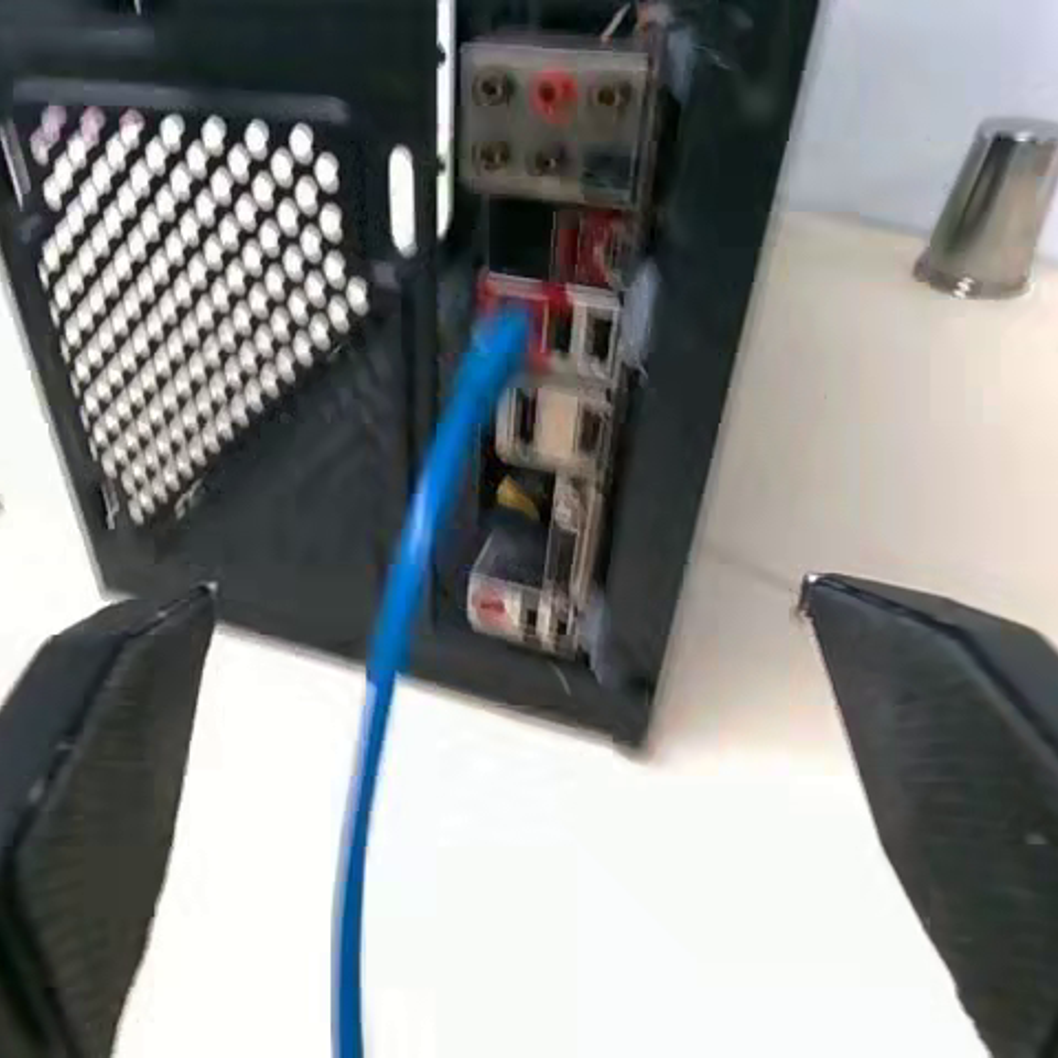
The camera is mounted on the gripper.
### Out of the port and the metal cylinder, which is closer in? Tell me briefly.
That's the port.

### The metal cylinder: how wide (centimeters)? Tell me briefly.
Best guess: 4.7 centimeters.

